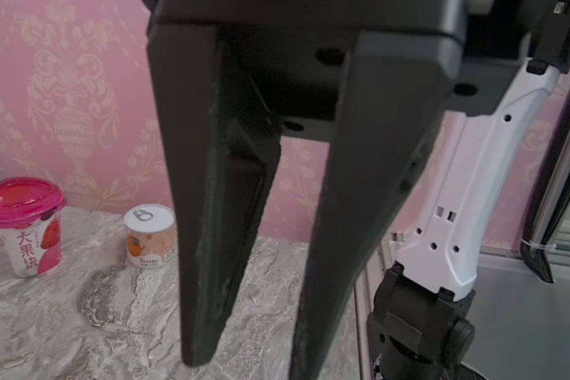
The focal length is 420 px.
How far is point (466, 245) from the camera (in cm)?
36.8
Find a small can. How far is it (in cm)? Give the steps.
Position in the image: (151, 242)
Endpoints: (149, 204), (152, 267)
Apparent span = √((152 - 149)² + (267 - 204)²) = 63 px
Actual span ≈ 8.9 cm
Distance = focal length · actual span / apparent span = 420 · 8.9 / 63 = 59.3 cm
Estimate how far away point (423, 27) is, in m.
0.082
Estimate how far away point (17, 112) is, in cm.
77.8
